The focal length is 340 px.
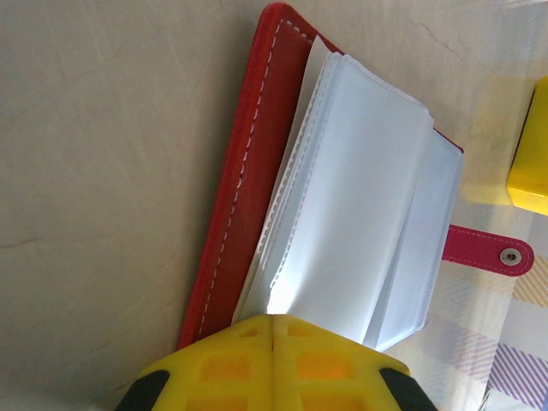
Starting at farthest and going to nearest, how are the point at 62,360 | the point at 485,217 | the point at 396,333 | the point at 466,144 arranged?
the point at 485,217
the point at 466,144
the point at 396,333
the point at 62,360

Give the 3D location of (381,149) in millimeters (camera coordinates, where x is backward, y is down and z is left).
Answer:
(-98, -17, -33)

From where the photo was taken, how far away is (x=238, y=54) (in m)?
0.072

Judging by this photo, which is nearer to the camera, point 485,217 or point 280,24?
point 280,24

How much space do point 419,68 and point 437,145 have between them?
0.105ft

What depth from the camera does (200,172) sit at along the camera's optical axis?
0.072m

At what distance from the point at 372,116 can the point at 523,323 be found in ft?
2.331

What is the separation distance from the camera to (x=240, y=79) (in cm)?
7.4

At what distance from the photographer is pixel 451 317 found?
272 millimetres

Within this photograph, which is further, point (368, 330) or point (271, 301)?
point (368, 330)

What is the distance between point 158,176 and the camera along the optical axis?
0.065m

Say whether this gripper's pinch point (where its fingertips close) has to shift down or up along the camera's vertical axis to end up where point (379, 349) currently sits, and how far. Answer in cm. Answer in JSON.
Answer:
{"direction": "down", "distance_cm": 2.5}

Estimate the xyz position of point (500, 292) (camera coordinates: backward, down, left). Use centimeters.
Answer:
(-44.5, 11.5, -31.0)

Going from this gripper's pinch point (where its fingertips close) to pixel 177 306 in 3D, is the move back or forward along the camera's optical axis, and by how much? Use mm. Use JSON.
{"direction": "back", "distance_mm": 18}

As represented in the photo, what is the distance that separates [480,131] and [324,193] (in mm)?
187

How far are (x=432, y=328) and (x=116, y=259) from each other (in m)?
0.239

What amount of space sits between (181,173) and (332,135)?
0.124 feet

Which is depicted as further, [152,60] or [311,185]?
[311,185]

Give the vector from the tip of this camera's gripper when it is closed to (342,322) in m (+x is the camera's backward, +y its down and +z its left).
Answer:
(-0.015, 0.002, -0.023)

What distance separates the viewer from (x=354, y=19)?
3.87 inches

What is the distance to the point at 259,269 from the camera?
8.2 cm

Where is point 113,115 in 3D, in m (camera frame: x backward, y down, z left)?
(-0.057, -0.016, 0.027)

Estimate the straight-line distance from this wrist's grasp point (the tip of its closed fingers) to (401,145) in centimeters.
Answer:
6.9

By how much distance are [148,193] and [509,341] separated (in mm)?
763

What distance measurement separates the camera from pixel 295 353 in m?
0.069

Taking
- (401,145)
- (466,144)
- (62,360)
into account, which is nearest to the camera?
(62,360)

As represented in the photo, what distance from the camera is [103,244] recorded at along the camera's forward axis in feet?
0.198
